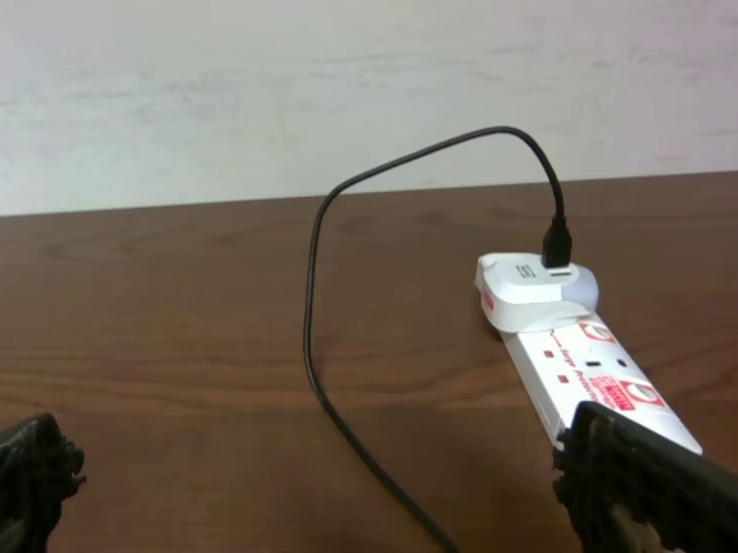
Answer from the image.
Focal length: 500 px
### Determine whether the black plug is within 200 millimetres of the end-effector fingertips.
no

